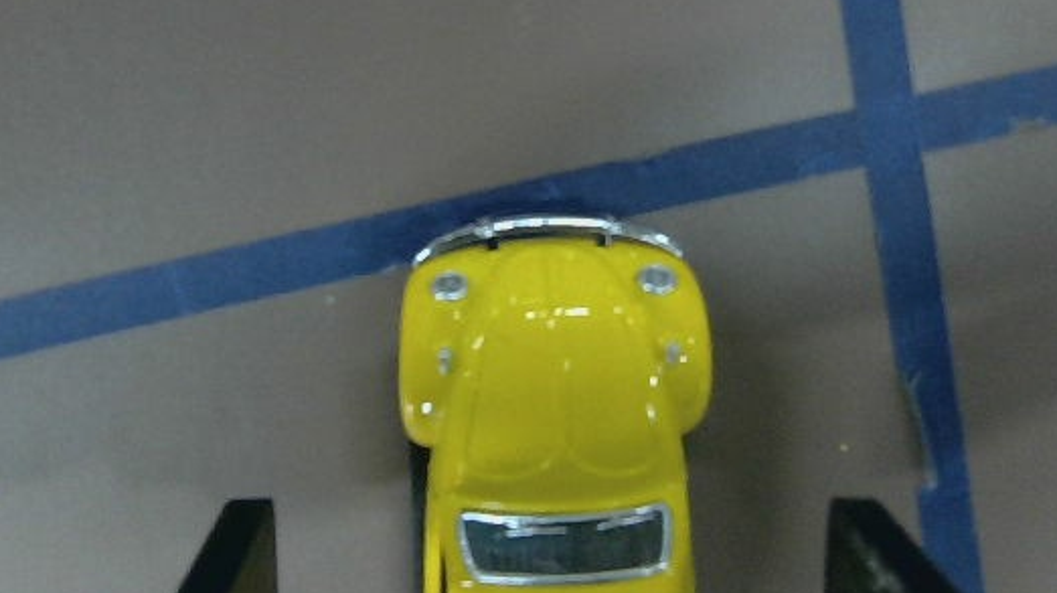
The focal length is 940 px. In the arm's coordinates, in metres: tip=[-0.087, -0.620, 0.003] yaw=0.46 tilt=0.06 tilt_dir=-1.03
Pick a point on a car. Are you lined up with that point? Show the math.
Car: pixel (555, 334)
Going straight down, the gripper lands at: (545, 523)
Offset right in the image ≈ 0.000 m
Offset up in the image ≈ 0.040 m
Image right, in the arm's axes = (cos(yaw), sin(yaw)) = (cos(0.46), sin(0.46)) = (0.896, 0.444)
Image up, in the arm's axes = (-sin(yaw), cos(yaw)) = (-0.444, 0.896)
Move = offset right × image right + offset up × image up = 0.000 × (0.896, 0.444) + 0.040 × (-0.444, 0.896) = (-0.018, 0.036) m
Goal = tip + move = (-0.087, -0.620) + (-0.018, 0.036) = (-0.105, -0.584) m
Length of the move = √((-0.018)² + 0.036²) = 0.040 m
Lined up (within 0.02 m)? 0.040 ≥ 0.02, so no
